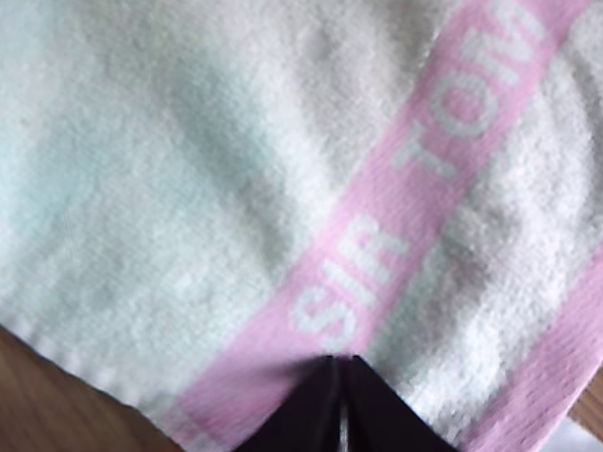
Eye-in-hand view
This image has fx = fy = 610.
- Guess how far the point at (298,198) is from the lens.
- 13.3 centimetres.
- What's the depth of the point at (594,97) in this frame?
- 12.6 centimetres.
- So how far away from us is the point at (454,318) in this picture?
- 12.2 centimetres.
